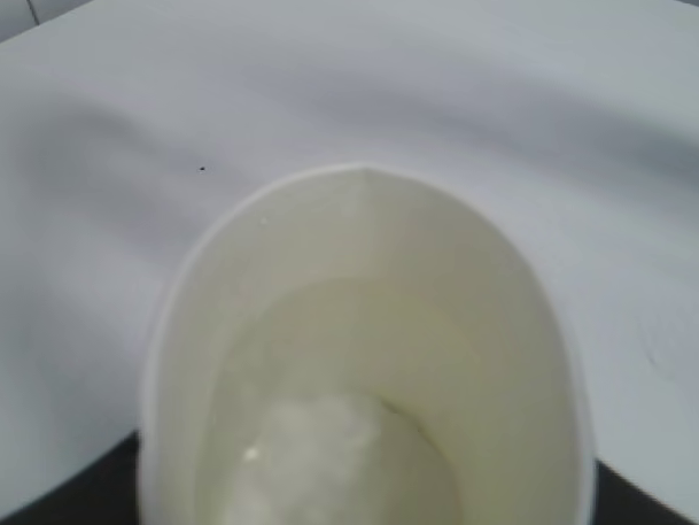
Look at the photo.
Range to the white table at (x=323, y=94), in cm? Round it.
41 cm
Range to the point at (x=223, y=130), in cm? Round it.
37 cm
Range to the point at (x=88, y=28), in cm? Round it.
45 cm
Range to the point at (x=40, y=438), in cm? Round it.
22 cm
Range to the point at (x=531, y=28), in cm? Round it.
53 cm
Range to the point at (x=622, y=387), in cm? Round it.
26 cm
